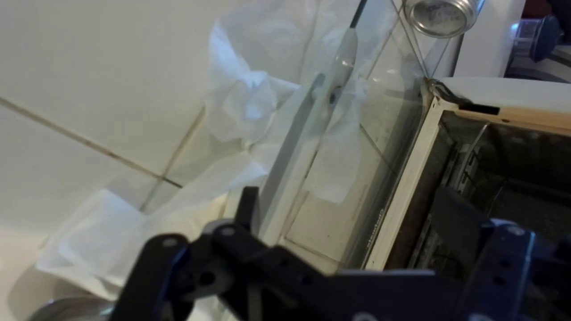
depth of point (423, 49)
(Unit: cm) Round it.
33 cm
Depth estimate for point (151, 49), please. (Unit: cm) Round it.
15 cm
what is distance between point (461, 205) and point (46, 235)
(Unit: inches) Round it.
7 in
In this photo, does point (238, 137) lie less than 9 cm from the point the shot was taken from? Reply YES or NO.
NO
